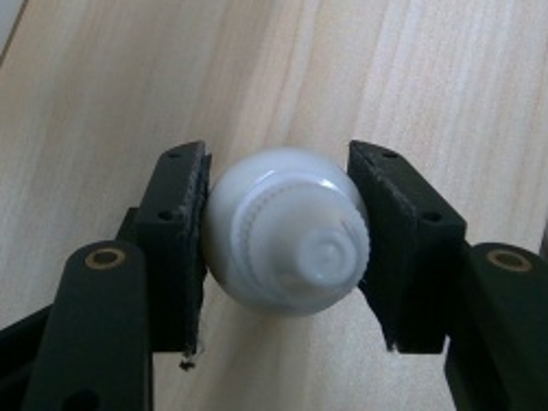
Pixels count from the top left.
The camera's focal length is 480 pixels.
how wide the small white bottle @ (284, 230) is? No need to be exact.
3 cm
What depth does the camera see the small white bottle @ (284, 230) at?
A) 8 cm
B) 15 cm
A)
